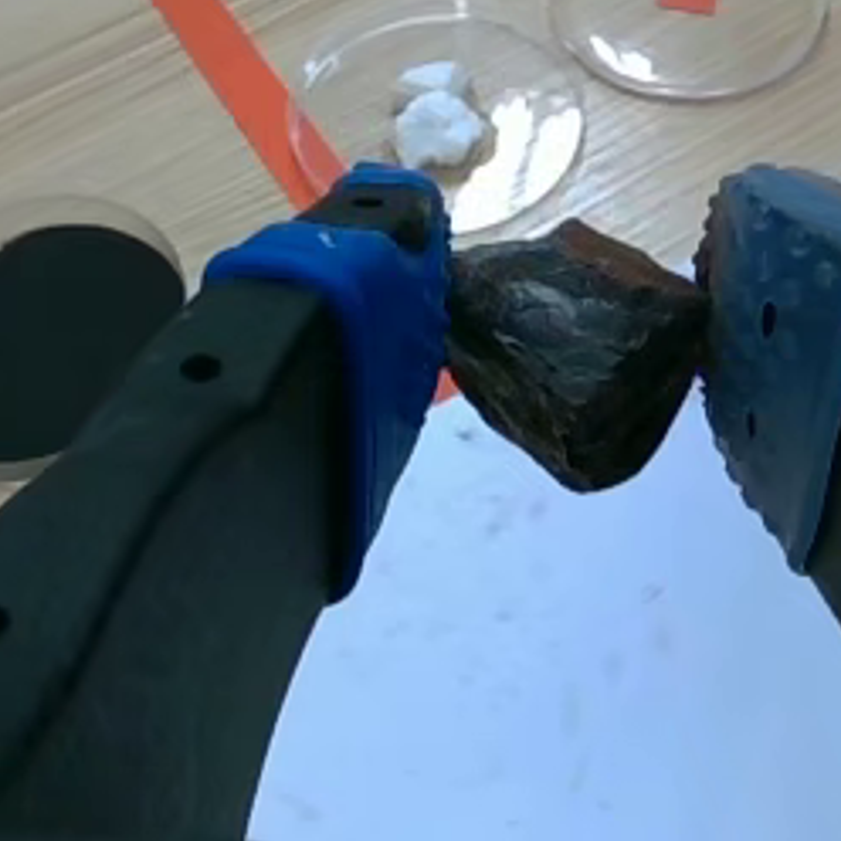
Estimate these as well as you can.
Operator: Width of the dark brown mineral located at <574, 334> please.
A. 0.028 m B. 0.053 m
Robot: A
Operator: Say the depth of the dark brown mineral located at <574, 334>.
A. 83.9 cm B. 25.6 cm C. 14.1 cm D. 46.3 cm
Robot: C
